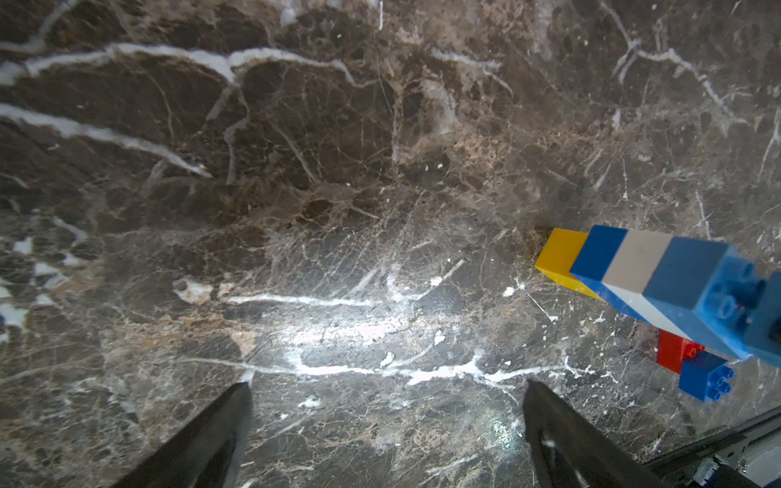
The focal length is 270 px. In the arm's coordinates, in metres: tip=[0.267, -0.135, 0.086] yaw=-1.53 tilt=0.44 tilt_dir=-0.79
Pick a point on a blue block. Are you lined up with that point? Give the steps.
Blue block: pixel (706, 375)
Spot straight below the gripper: (345, 311)
Error right in the image ≈ 0.328 m
Error up in the image ≈ -0.090 m
Image right, in the arm's axes = (cos(yaw), sin(yaw)) = (cos(-1.53), sin(-1.53)) = (0.041, -0.999)
Image up, in the arm's axes = (-sin(yaw), cos(yaw)) = (0.999, 0.041)
Move = error right × image right + error up × image up = 0.328 × (0.041, -0.999) + (-0.090) × (0.999, 0.041) = (-0.076, -0.331) m
Goal = tip + move = (0.267, -0.135) + (-0.076, -0.331) = (0.191, -0.466) m
Distance to move = √((-0.076)² + (-0.331)²) = 0.340 m
Lined up (within 0.02 m)? 0.340 ≥ 0.02, so no
